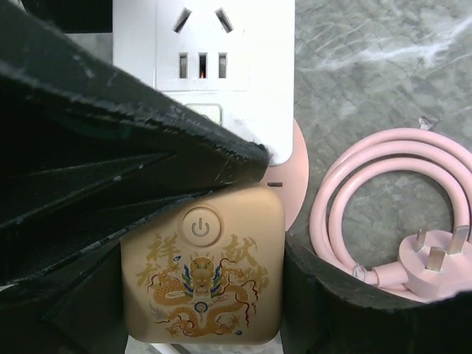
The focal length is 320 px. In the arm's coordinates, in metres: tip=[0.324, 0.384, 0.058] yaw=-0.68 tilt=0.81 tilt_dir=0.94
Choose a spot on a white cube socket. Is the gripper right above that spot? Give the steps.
White cube socket: at (219, 56)
Where the gripper would land: (205, 234)
Offset right in the image ~ 0.009 m
Offset up in the image ~ 0.065 m
Image right, in the arm's axes = (cos(yaw), sin(yaw)) = (cos(-0.68), sin(-0.68)) = (0.778, -0.629)
Image up, in the arm's axes = (-sin(yaw), cos(yaw)) = (0.629, 0.778)
Move = offset right * image right + offset up * image up = 0.009 * (0.778, -0.629) + 0.065 * (0.629, 0.778) = (0.048, 0.045) m
Target = tip + move = (0.324, 0.384) + (0.048, 0.045) = (0.372, 0.429) m
Length of the move = sqrt(0.048**2 + 0.045**2) = 0.066 m
Lined up (within 0.02 m)? 0.066 >= 0.02, so no
